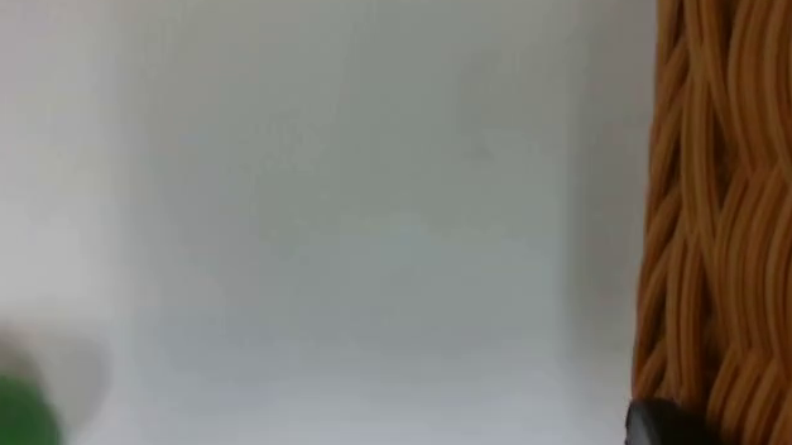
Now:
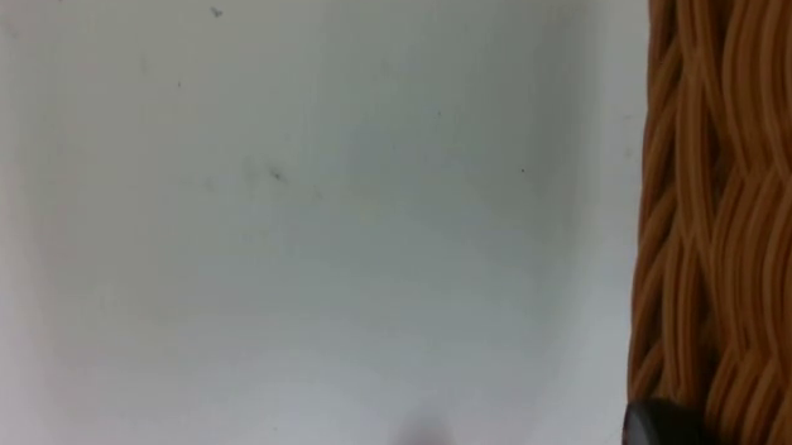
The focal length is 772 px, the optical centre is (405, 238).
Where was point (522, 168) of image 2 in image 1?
out of view
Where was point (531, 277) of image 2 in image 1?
out of view
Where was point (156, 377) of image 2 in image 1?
out of view
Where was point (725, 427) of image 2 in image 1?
on the gripper
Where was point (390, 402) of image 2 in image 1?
out of view
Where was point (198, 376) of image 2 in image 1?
out of view
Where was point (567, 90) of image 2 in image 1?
out of view
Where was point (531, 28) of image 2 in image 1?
out of view
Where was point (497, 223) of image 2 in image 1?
out of view
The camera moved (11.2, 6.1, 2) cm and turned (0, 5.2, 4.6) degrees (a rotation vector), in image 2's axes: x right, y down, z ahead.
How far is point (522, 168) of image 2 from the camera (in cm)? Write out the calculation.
Same point in image 1: out of view, so can't triangulate
Depth ~ 33.3 cm
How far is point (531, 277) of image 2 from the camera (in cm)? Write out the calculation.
Same point in image 1: out of view, so can't triangulate
Depth ~ 34.2 cm
